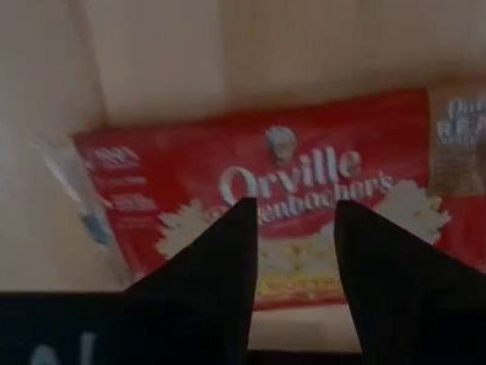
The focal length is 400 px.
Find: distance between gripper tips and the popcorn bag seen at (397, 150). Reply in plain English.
Distance from the claw tips to the popcorn bag seen at (397, 150) is estimated at 5.4 cm.

